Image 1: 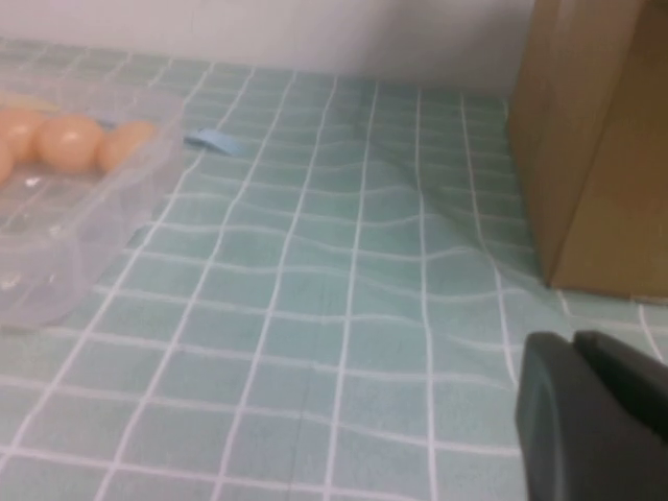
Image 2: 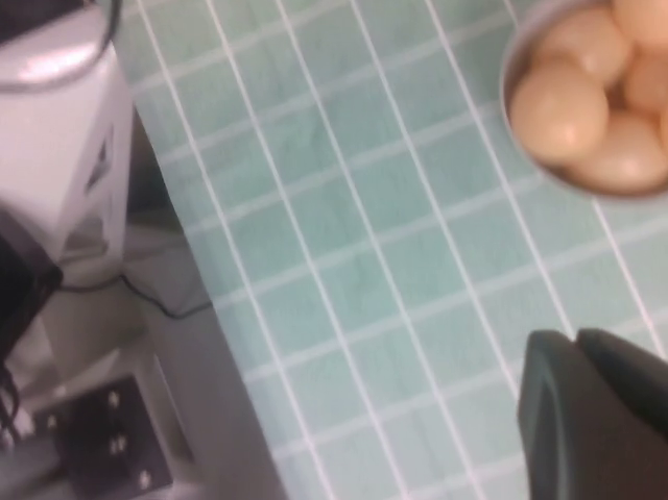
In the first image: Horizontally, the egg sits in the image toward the left.
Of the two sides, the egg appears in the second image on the right.
